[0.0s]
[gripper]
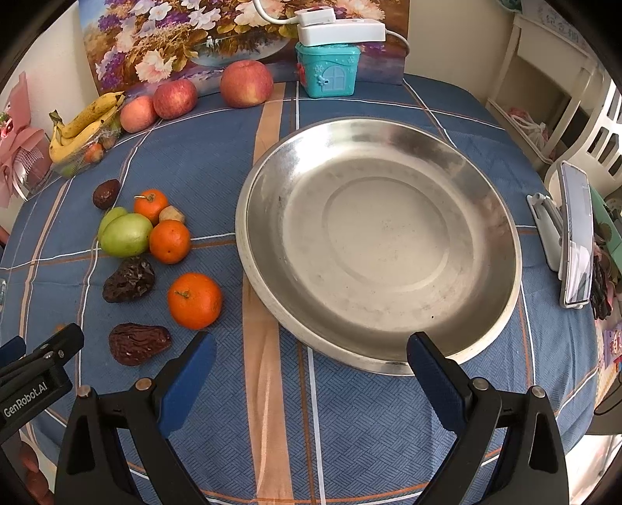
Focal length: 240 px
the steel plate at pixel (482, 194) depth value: 0.173 m
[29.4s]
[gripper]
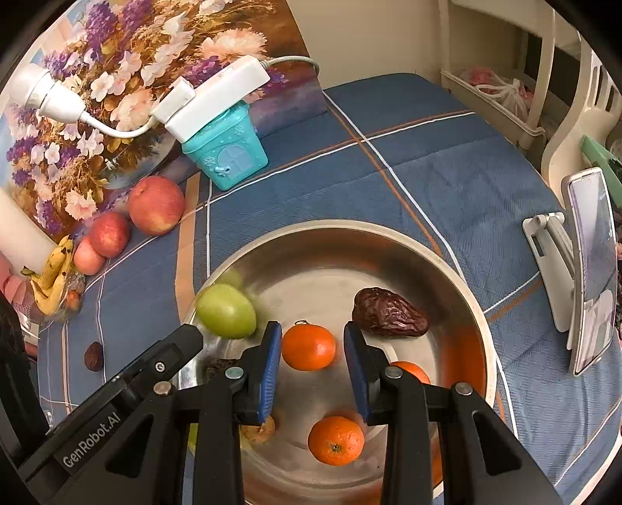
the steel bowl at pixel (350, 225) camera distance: 0.163 m
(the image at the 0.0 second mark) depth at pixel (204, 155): 0.222 m
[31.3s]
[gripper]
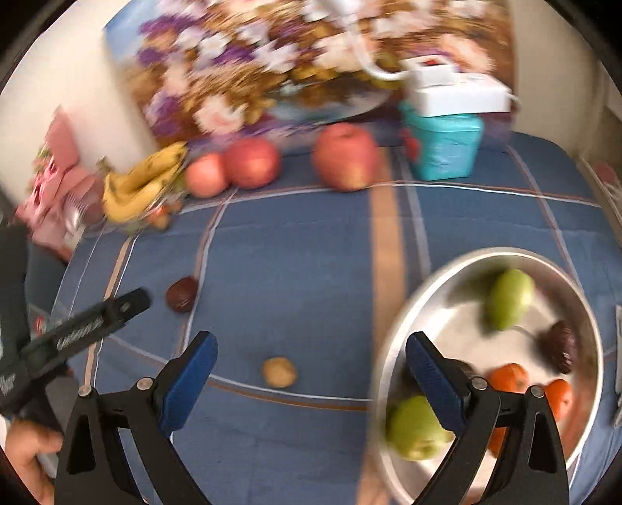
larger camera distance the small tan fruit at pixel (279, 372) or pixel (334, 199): pixel (334, 199)
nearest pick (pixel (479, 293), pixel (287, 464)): pixel (287, 464)
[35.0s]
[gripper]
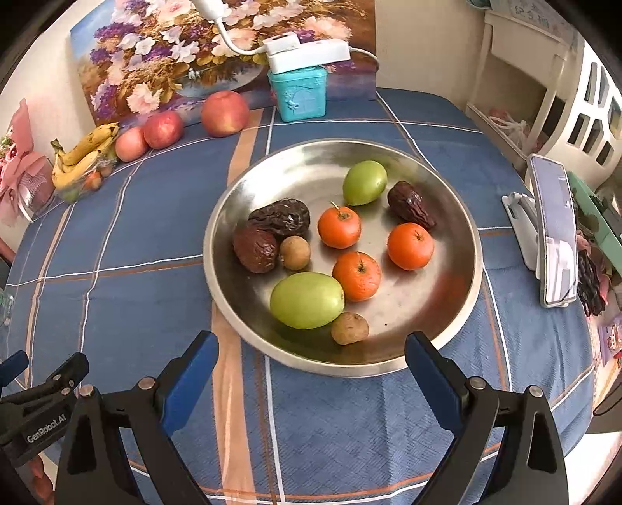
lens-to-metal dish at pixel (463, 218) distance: 0.175 m
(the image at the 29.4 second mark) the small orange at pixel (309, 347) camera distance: 0.114 m
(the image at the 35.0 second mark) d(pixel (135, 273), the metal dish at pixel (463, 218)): 0.326 m
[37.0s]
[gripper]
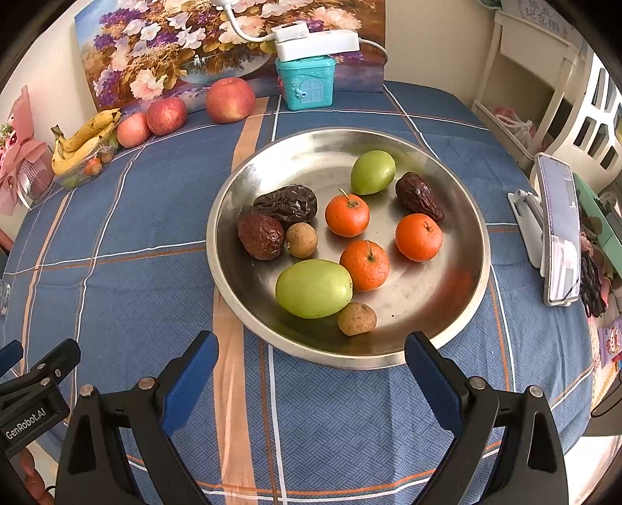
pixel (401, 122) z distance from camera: 0.277 m
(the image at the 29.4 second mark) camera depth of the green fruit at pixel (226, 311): 0.145 m
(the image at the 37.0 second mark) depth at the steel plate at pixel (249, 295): 0.156 m
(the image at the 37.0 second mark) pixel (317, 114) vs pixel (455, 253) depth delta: 0.110 m
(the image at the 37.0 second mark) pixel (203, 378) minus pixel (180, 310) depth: -0.087 m
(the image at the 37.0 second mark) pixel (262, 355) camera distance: 0.156 m
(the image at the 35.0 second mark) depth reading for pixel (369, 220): 0.213 m
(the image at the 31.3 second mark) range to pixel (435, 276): 0.158 m
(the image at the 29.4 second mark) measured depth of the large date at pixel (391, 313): 0.137 m
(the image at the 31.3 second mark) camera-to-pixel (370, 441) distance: 0.138 m
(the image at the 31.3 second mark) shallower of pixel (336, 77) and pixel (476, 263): pixel (476, 263)
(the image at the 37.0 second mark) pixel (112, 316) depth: 0.171 m
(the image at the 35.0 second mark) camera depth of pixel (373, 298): 0.179 m
